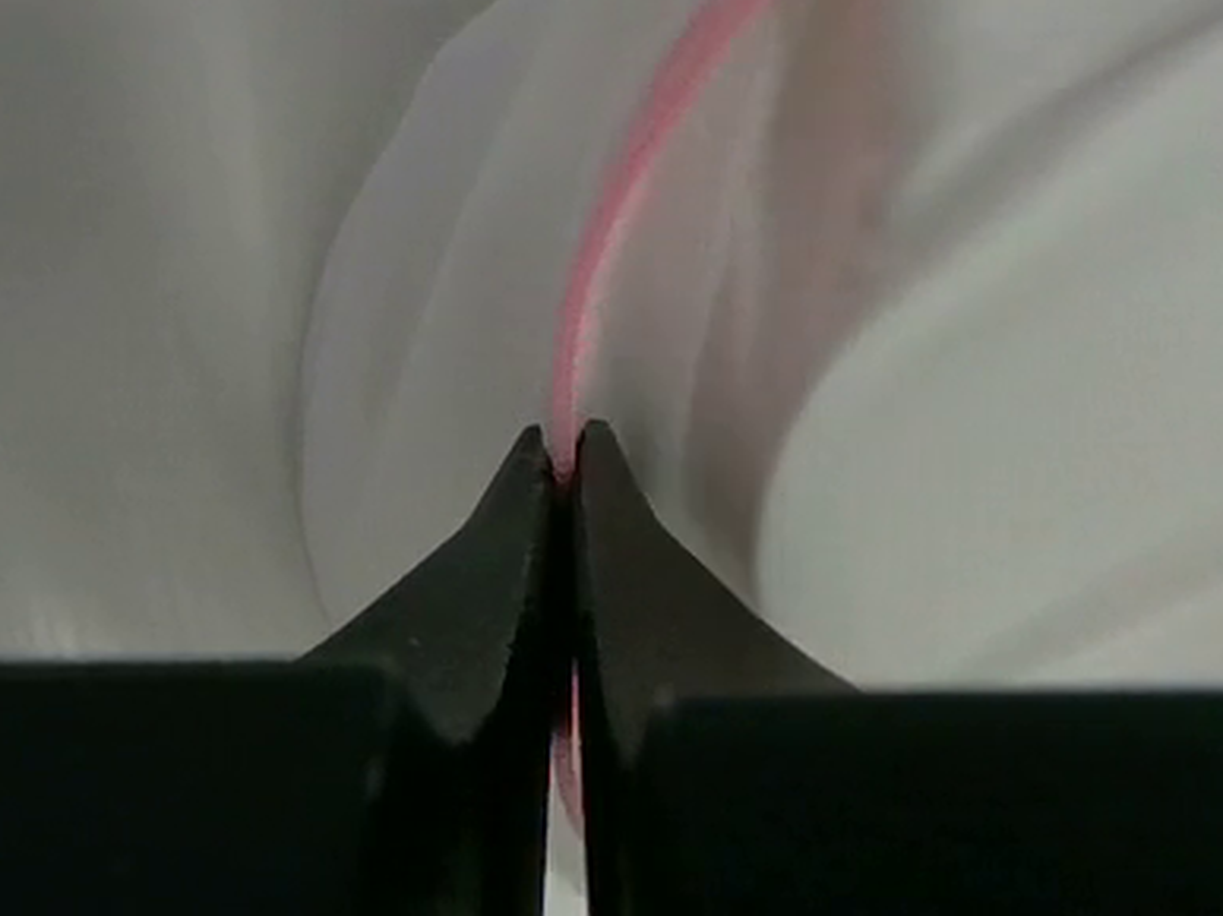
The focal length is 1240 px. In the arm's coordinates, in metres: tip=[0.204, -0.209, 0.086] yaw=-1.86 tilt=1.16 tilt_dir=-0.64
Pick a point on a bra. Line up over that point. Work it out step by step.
Bra: at (1186, 165)
Spot straight below the gripper: (272, 464)
Error right in the picture ≈ 0.042 m
Error up in the picture ≈ 0.029 m
Picture right, in the arm's axes = (cos(yaw), sin(yaw)) = (cos(-1.86), sin(-1.86)) = (-0.285, -0.958)
Picture up, in the arm's axes = (-sin(yaw), cos(yaw)) = (0.958, -0.285)
Move = error right × picture right + error up × picture up = 0.042 × (-0.285, -0.958) + 0.029 × (0.958, -0.285) = (0.016, -0.049) m
New position = tip + move = (0.204, -0.209) + (0.016, -0.049) = (0.220, -0.258) m
Distance to move = √(0.016² + (-0.049)²) = 0.052 m
Lined up before moving (within 0.02 m)? 0.052 ≥ 0.02, so no
